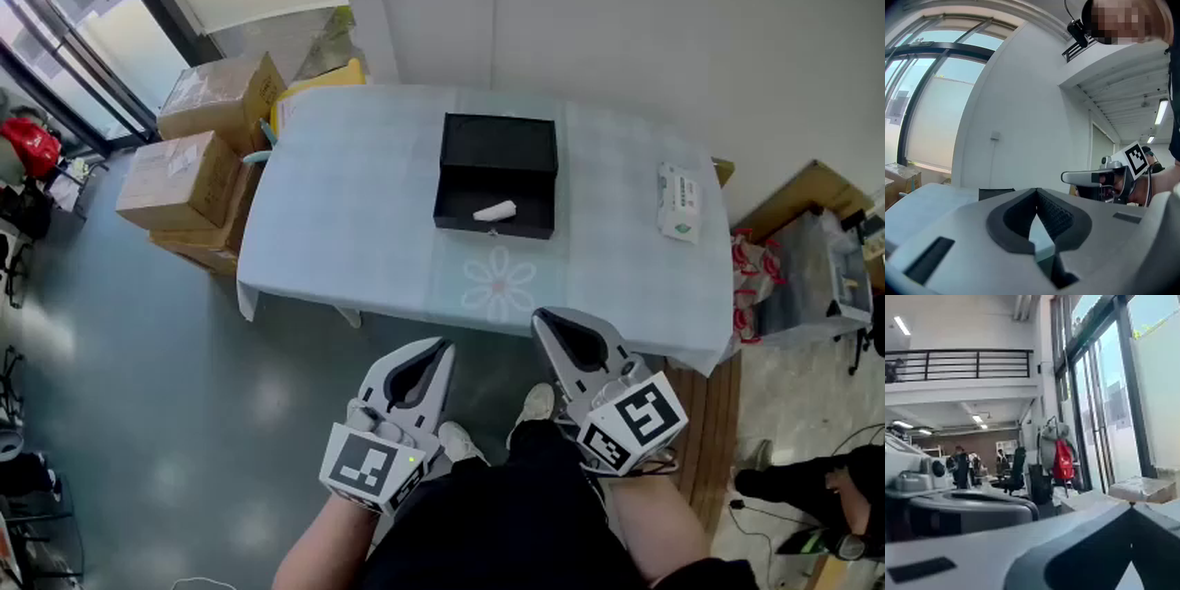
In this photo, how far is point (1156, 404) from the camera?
56.48 inches

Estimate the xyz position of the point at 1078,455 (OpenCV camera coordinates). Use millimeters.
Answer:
(690, 206, 3158)

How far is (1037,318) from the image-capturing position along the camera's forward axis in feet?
13.935

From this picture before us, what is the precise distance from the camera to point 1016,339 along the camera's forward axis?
4.693 metres

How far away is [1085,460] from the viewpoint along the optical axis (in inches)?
120.40

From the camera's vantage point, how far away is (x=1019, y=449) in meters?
4.265

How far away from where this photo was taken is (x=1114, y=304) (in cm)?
167.1

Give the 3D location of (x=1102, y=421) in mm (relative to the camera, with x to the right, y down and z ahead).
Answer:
(834, -246, 2390)

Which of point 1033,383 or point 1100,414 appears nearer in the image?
point 1100,414

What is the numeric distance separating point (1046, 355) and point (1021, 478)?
2.533 meters

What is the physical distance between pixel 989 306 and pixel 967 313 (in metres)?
0.525

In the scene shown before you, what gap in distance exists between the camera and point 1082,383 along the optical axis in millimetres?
2854

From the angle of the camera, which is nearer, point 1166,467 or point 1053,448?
point 1166,467

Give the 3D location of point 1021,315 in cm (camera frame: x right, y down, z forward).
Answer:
(-52.4, -311.8, 480.0)

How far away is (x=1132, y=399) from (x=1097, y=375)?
0.875 m

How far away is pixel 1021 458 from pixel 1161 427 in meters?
3.146

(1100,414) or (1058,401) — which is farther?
(1058,401)

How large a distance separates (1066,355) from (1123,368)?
1.558m

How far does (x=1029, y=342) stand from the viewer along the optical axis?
471.9cm

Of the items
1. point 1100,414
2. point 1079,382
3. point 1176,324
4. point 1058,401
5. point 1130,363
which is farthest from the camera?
point 1058,401

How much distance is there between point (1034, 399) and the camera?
5.004 metres

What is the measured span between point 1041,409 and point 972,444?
2573mm

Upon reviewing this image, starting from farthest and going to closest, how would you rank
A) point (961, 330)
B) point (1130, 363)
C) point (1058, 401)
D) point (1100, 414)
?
point (961, 330)
point (1058, 401)
point (1100, 414)
point (1130, 363)
